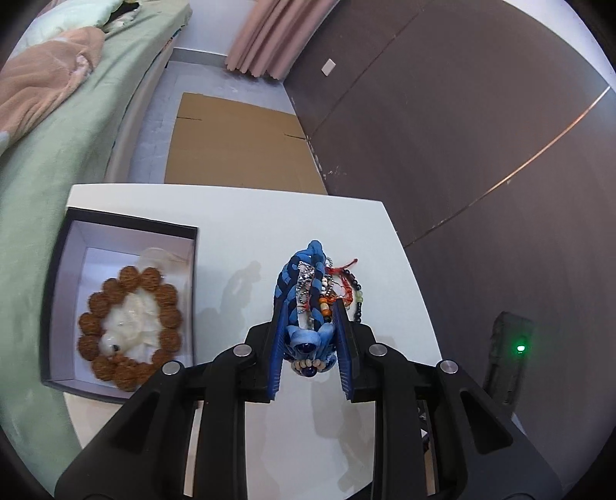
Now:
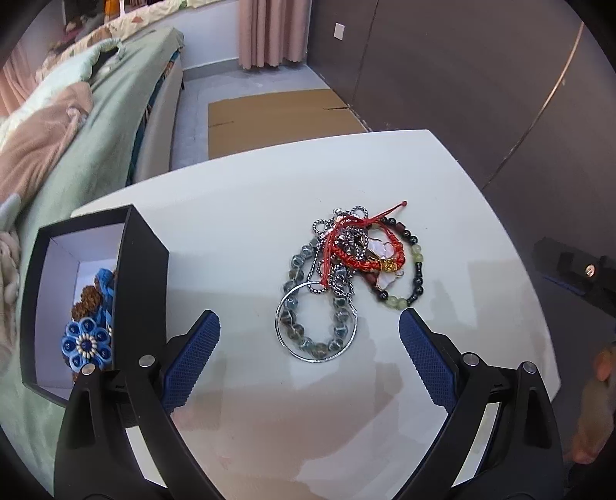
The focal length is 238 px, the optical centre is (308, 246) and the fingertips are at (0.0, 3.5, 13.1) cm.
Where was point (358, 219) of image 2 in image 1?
[327, 267]
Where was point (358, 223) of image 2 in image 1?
[328, 270]
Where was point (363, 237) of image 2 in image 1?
[330, 280]
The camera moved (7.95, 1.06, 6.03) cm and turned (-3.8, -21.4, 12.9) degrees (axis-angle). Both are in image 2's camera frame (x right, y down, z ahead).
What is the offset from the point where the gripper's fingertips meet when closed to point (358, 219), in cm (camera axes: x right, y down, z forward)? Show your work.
Match in image 1: (327, 267)
Lens distortion: small
Corrected for the turn = (327, 267) rotated by (3.8, 21.4, -12.9) degrees = (426, 236)
Shift in x = 426 − 358 = 68 px
Pixels from centre = 426 − 308 = 118 px
Depth = (focal length × move right − pixels from centre × move ahead) / shift = (238 × 7.95 − 118 × 6.03) / 68 = (1892.1 − 711.54) / 68 = 1180.56 / 68 = 17.4 cm
Right of the camera = (x − centre x) × depth / focal length = (358 − 308) × 17.4 / 238 = 3.7 cm
Down from the camera = (y − centre y) × depth / focal length = (219 − 246) × 17.4 / 238 = -2.0 cm
Offset = (right, down, depth) − fingertips = (3.7, -2.0, 17.4) − (0.0, 3.5, 13.1) = (3.7, -5.5, 4.3) cm
Between the fingers? no
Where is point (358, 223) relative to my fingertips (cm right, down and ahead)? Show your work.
Match in image 1: (328, 270)
Lens distortion: small
Corrected for the turn = (328, 270) rotated by (3.8, 21.4, -12.9) degrees = (428, 239)
Shift in x = 428 − 358 = 70 px
Pixels from centre = 428 − 308 = 120 px
Depth = (focal length × move right − pixels from centre × move ahead) / shift = (238 × 7.95 − 120 × 6.03) / 70 = (1892.1 − 723.6) / 70 = 1168.5 / 70 = 16.7 cm
Right of the camera = (x − centre x) × depth / focal length = (358 − 308) × 16.7 / 238 = 3.5 cm
Down from the camera = (y − centre y) × depth / focal length = (223 − 246) × 16.7 / 238 = -1.6 cm
Offset = (right, down, depth) − fingertips = (3.5, -1.6, 16.7) − (0.0, 3.5, 13.1) = (3.5, -5.1, 3.6) cm
Between the fingers? no
